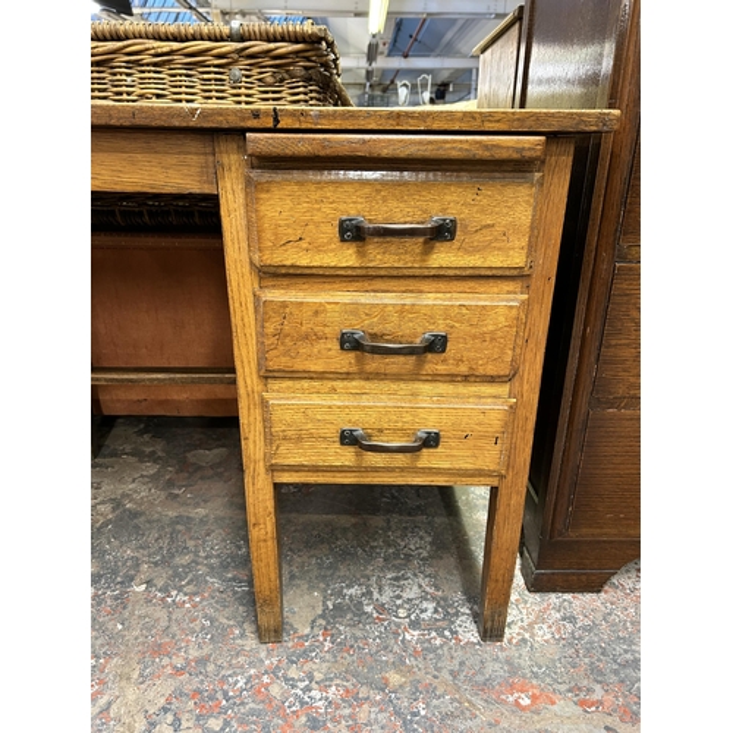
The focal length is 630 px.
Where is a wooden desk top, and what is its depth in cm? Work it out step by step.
Pixel: (351, 120)
Endpoints: (91, 116), (619, 120)
Size in the image = sqrt((619 - 91)^2 + (120 - 116)^2) = 528 px
Real size: about 67.4 cm
Distance = focal length * real size / size in the image = 630 * 67.4 / 528 = 80.4 cm
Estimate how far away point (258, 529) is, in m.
1.012
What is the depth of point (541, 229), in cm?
85.0
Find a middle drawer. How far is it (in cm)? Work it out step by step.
Pixel: (389, 333)
Endpoints: (260, 330), (521, 336)
Size in the image = sqrt((521 - 260)^2 + (336 - 330)^2) = 261 px
Real size: about 37.0 cm
Distance = focal length * real size / size in the image = 630 * 37.0 / 261 = 89.3 cm
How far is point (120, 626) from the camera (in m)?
1.137
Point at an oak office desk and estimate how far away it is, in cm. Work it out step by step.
Pixel: (373, 296)
Endpoints: (285, 112), (500, 635)
Size in the image = sqrt((500 - 285)^2 + (635 - 112)^2) = 565 px
Real size: about 78.9 cm
Distance = focal length * real size / size in the image = 630 * 78.9 / 565 = 88.0 cm
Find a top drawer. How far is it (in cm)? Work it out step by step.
Pixel: (393, 200)
Endpoints: (249, 205), (534, 200)
Size in the image = sqrt((534 - 249)^2 + (205 - 200)^2) = 285 px
Real size: about 37.8 cm
Distance = focal length * real size / size in the image = 630 * 37.8 / 285 = 83.6 cm
